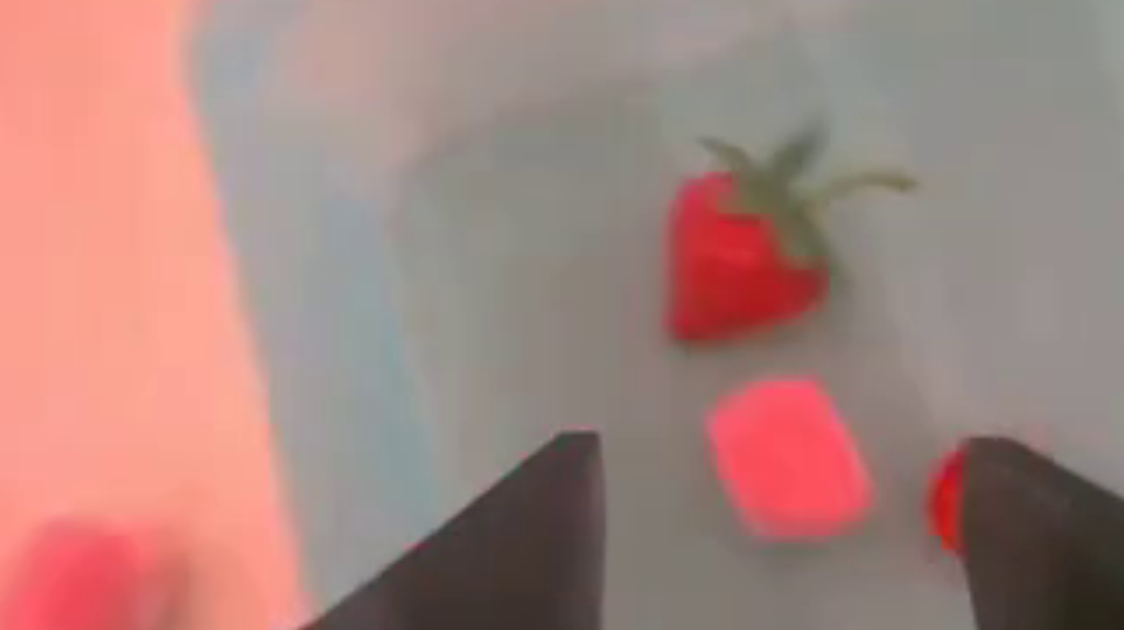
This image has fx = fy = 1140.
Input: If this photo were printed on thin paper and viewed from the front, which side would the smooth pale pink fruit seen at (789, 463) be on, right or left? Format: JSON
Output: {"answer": "right"}
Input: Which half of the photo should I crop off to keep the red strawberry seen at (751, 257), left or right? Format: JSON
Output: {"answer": "left"}
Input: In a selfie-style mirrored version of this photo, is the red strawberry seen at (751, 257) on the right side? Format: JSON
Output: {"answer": "no"}
